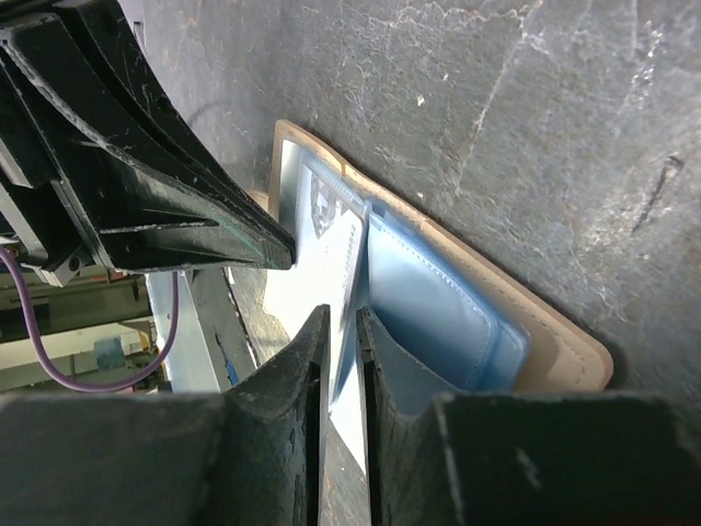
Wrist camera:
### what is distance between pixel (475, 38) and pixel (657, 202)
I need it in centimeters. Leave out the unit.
5.5

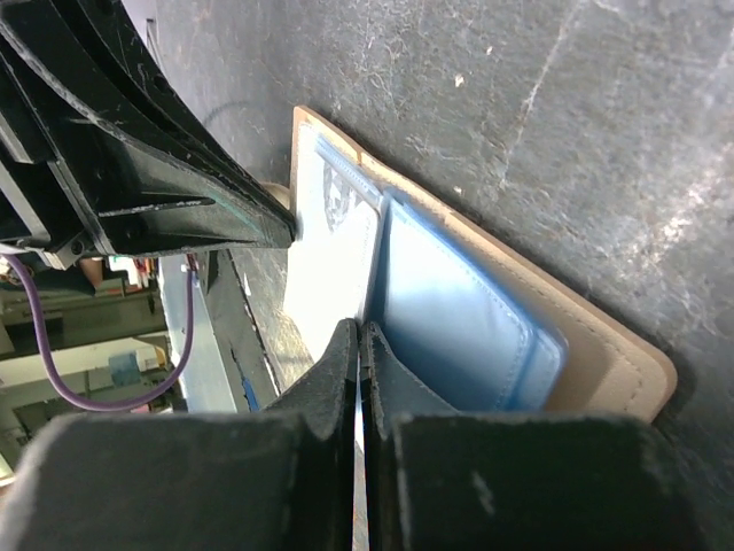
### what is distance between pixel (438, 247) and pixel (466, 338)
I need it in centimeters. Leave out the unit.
2.3

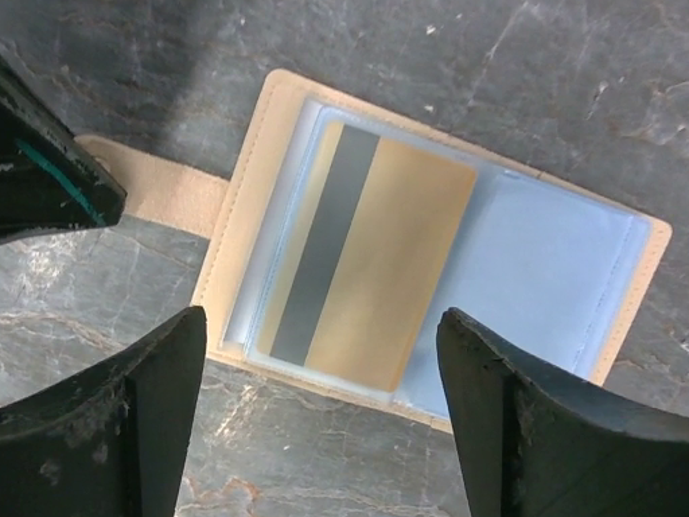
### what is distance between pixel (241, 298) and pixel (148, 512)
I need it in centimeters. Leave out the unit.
9.8

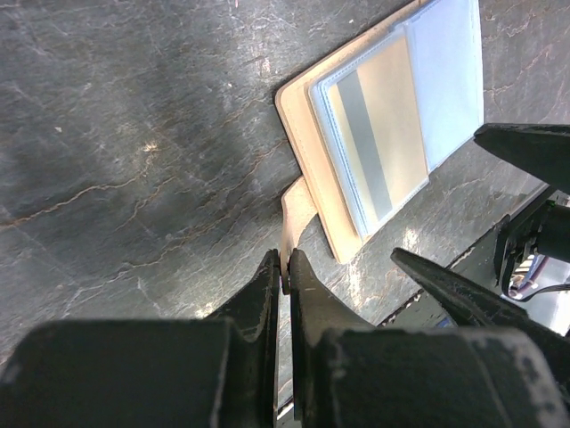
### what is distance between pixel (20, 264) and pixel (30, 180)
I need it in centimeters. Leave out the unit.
2.6

